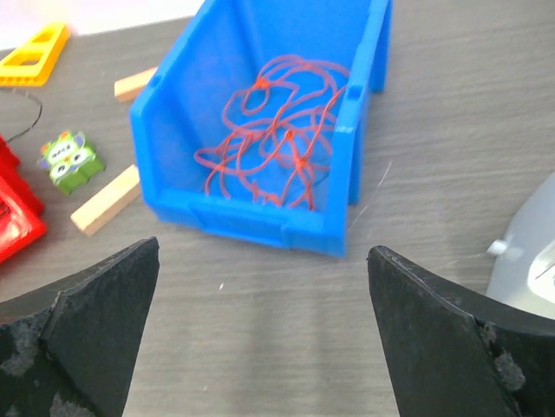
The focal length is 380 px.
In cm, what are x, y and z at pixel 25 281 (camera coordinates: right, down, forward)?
(-22.5, 6.5, 32.7)

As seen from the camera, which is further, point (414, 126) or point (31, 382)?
point (414, 126)

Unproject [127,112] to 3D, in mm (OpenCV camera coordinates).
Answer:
(-177, -112, 435)

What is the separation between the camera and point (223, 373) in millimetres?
255

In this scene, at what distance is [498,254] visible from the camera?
26.4cm

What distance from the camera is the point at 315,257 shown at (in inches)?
11.45

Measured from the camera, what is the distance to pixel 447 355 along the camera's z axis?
8.5 cm

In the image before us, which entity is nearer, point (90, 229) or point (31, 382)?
point (31, 382)

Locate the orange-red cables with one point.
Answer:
[280, 131]

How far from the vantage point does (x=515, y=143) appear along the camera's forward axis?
0.316 m

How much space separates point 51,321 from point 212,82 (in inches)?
11.25

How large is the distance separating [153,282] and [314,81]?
1.011 ft

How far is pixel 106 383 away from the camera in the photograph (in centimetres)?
10.3

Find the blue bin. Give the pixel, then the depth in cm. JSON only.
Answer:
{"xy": [245, 221], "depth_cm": 26.3}

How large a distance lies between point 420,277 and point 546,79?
0.348 metres

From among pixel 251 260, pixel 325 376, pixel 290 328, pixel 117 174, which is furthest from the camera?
pixel 117 174

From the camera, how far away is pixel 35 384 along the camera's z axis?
0.071m

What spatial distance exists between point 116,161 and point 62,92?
179 millimetres

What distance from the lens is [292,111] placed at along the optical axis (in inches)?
14.81
